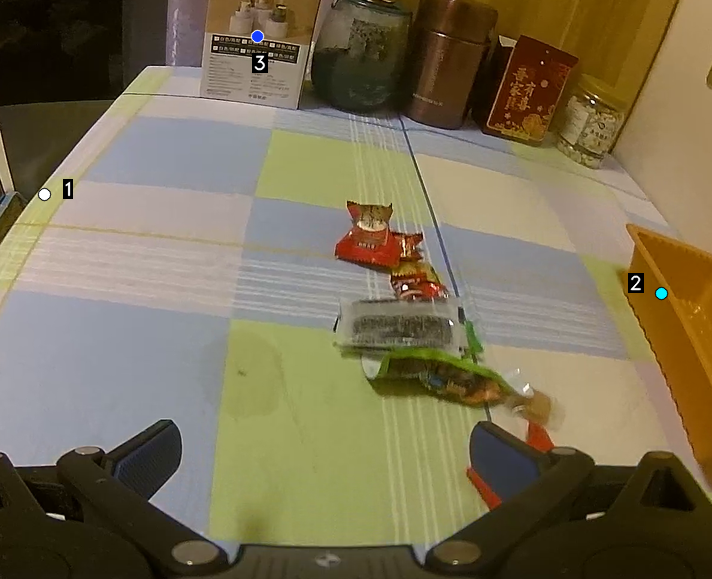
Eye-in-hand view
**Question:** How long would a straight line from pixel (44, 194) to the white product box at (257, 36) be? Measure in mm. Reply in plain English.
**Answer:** That's roughly 308 millimetres.

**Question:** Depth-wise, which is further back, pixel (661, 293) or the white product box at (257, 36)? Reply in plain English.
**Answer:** The more distant is the white product box at (257, 36).

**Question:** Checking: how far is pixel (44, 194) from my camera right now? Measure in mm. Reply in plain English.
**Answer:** 338 millimetres, roughly.

